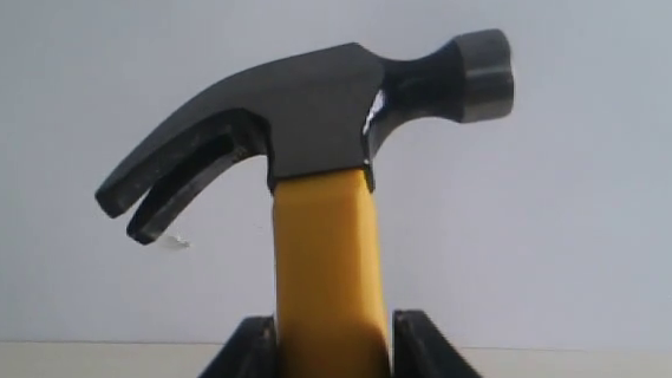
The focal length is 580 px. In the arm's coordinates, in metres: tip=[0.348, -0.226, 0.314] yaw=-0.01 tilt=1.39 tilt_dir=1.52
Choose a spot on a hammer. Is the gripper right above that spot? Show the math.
Hammer: at (319, 251)
Going straight down, the gripper lands at: (334, 355)
Gap right in the picture ≈ -0.008 m
Gap up in the picture ≈ 0.001 m
Picture right, in the arm's axes = (cos(yaw), sin(yaw)) = (cos(-0.01), sin(-0.01)) = (1.000, -0.010)
Picture up, in the arm's axes = (-sin(yaw), cos(yaw)) = (0.010, 1.000)
Move = gap right · picture right + gap up · picture up = -0.008 · (1.000, -0.010) + 0.001 · (0.010, 1.000) = (-0.008, 0.001) m
Target = tip + move = (0.348, -0.226) + (-0.008, 0.001) = (0.340, -0.225) m
Distance to move = √((-0.008)² + 0.001²) = 0.008 m
Lined up (within 0.02 m)? 0.008 < 0.02, so yes
